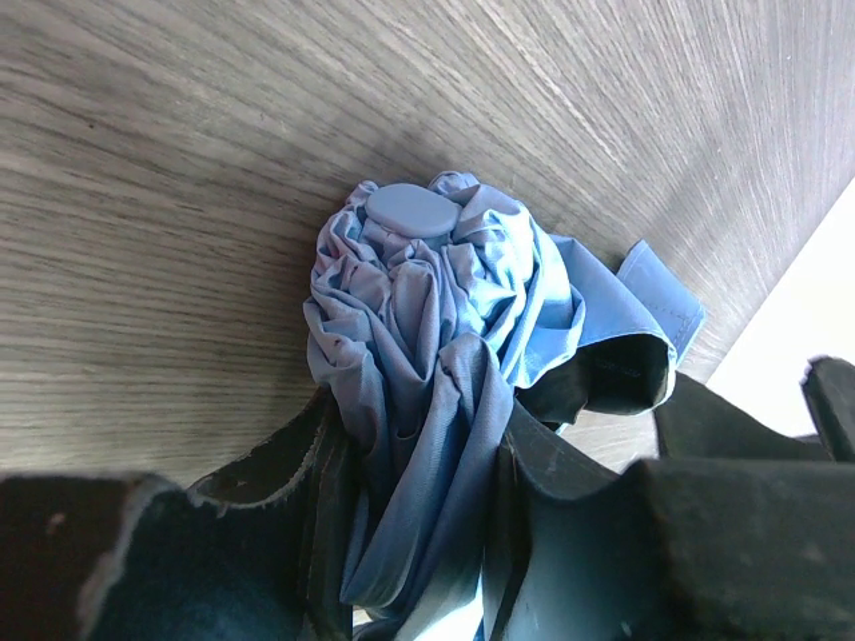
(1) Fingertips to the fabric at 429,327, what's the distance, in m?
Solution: Straight-line range from the fingertips to the fabric at 429,327: 0.054 m.
